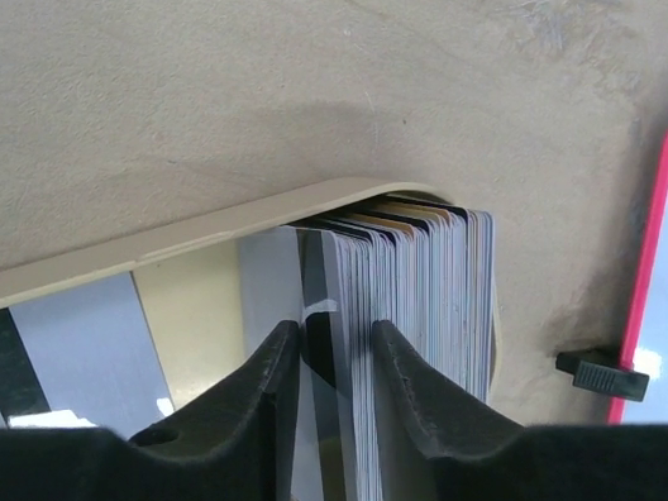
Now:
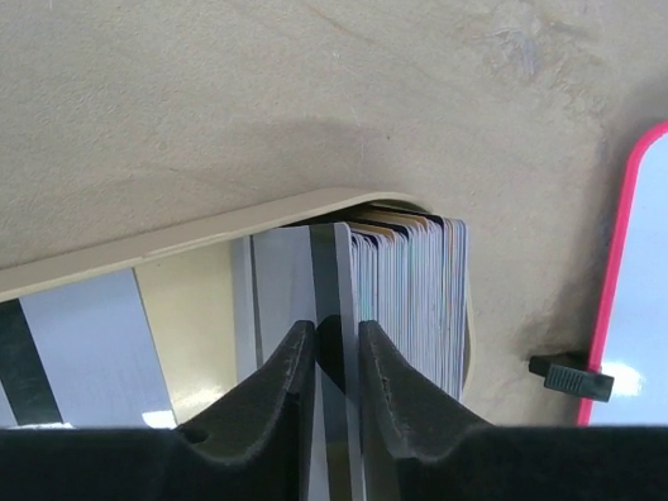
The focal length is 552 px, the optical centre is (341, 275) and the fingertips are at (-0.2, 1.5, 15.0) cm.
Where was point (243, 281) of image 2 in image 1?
[251, 281]
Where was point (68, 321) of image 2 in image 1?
[63, 329]
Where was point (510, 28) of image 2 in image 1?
out of view
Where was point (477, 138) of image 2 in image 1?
[501, 120]
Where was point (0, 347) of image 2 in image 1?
out of view
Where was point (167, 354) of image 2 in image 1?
[170, 361]
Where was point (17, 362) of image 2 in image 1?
[8, 372]
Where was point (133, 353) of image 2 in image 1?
[133, 360]
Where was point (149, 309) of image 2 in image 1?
[150, 313]
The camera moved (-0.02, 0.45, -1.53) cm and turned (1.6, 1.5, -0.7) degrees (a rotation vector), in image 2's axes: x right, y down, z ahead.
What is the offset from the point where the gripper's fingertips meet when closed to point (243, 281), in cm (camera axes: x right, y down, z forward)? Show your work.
Same point in image 1: (251, 281)
Lens distortion: small
Without the rotation = (251, 281) rotated by (-1.6, -1.5, 0.7) degrees = (236, 295)
Disparity in y = 295 - 281 = 14 px
Pixels from centre = 295 - 275 = 20 px
Depth = (focal length · move down - pixels from centre · move ahead) / disparity = (552 · 0.45 - 20 · (-1.53)) / 14 = (248.4 - (-30.6)) / 14 = 279 / 14 = 19.9 cm
Right of the camera = (x - centre x) · depth / focal length = (243 - 341) · 19.9 / 552 = -3.5 cm
Down from the camera = (y - centre y) · depth / focal length = (281 - 275) · 19.9 / 552 = 0.2 cm
From the fingertips = (right, down, depth) - fingertips = (-3.5, 0.2, 19.9) - (-0.2, 1.5, 15.0) = (-3.3, -1.3, 4.9) cm
Between the fingers? no
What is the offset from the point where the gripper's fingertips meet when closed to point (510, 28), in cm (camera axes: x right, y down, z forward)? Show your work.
Same point in image 1: out of view, so can't triangulate
Depth by eye ≈ 24.0 cm
Right of the camera = (x - centre x) · depth / focal length = (510 - 341) · 24.0 / 552 = 7.3 cm
Down from the camera = (y - centre y) · depth / focal length = (28 - 275) · 24.0 / 552 = -10.7 cm
From the fingertips = (right, down, depth) - fingertips = (7.3, -10.7, 24.0) - (-0.2, 1.5, 15.0) = (7.5, -12.2, 9.0) cm
Between the fingers? no
